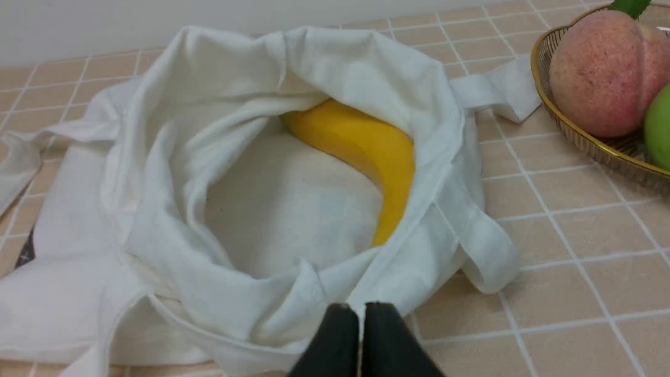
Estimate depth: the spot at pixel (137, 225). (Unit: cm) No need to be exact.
About 26 cm.
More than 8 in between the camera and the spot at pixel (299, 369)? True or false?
False.
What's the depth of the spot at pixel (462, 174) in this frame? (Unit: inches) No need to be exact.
About 10 in.
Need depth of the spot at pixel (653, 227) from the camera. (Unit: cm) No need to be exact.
About 33 cm.
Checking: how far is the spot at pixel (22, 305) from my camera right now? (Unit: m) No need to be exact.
About 0.29 m.
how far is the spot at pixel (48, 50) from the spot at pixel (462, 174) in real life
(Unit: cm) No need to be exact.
About 45 cm.
